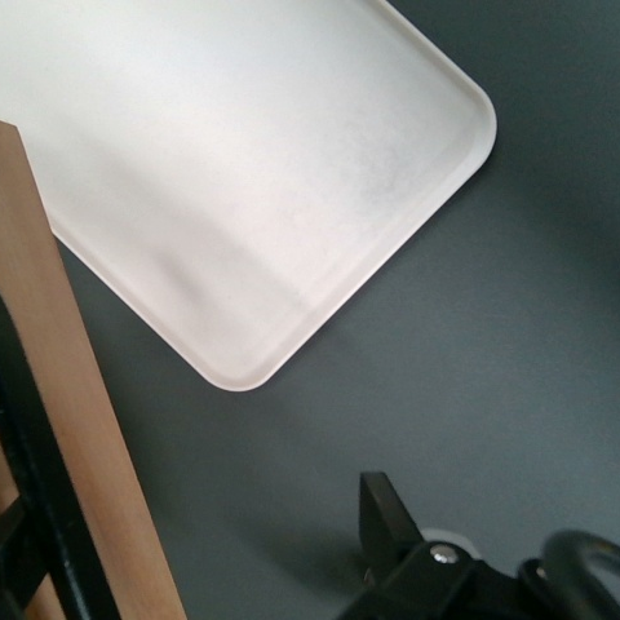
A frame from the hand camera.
(1) fingers -> the bent black bar near column 14, row 388: lateral, vertical, depth? Report lengths in cm. Just the number. Use signs: + is right and down and forward.
Solution: -4.2, -4.0, -3.6
